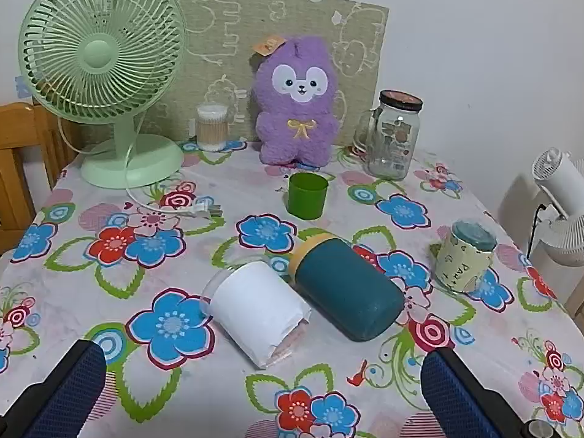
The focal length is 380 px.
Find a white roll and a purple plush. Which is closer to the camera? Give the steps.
White roll: at (253, 304), depth ≈ 29.7 cm
Purple plush: at (297, 124), depth ≈ 58.6 cm
Comparison: 29.7 < 58.6
Answer: white roll
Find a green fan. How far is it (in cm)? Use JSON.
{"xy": [103, 38], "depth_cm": 37.1}
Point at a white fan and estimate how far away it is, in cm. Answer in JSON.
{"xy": [580, 196], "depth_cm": 62.1}
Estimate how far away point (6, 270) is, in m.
0.381
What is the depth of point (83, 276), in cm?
38.8
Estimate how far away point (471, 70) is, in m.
0.647
